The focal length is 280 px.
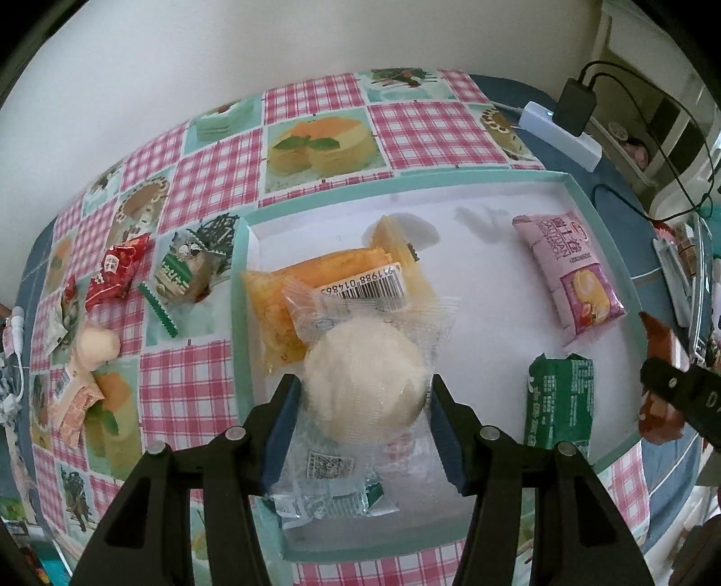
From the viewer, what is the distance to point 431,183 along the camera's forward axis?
0.628 feet

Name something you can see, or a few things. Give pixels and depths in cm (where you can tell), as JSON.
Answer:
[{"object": "orange cake packet", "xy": [326, 270], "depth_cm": 14.4}, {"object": "green packet", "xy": [559, 406], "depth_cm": 12.3}, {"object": "green-white packet", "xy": [185, 271], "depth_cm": 18.5}, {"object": "pink packet", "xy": [572, 275], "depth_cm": 14.3}, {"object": "clear wrapper", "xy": [361, 383]}, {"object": "white tray", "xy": [496, 289], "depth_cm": 17.9}]

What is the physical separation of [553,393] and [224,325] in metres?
0.225

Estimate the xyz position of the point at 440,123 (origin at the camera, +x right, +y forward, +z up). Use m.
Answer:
(0.091, 0.249, 0.209)

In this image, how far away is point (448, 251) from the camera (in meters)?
0.192

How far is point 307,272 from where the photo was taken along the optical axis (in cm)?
14.5

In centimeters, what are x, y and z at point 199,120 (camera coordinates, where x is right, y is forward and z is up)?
(-22.6, 27.4, 26.7)

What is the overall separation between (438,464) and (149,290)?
10.16 inches

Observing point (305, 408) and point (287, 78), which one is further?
point (287, 78)

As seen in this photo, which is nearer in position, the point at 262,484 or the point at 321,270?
the point at 262,484

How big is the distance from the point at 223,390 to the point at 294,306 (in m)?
0.093

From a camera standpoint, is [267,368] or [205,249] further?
[205,249]

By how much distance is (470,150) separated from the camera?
0.231 m

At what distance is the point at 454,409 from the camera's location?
0.287 ft

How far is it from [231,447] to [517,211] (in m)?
0.251

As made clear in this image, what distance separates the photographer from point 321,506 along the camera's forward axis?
0.117 m

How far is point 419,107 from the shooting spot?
0.258 metres

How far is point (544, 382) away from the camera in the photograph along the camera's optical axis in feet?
0.431
